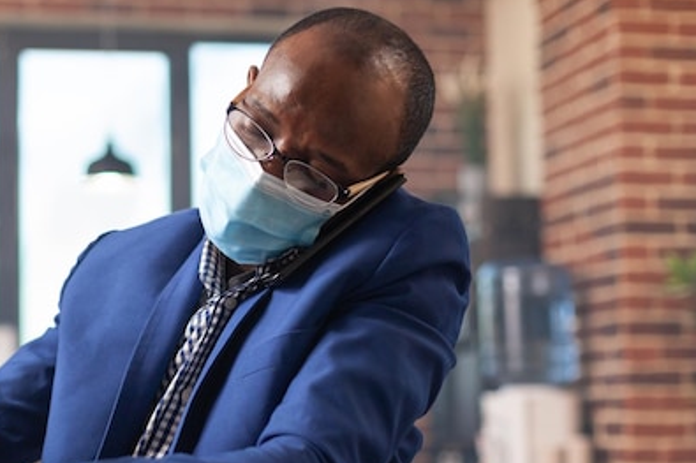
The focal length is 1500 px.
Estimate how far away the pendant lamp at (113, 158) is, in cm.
645.3
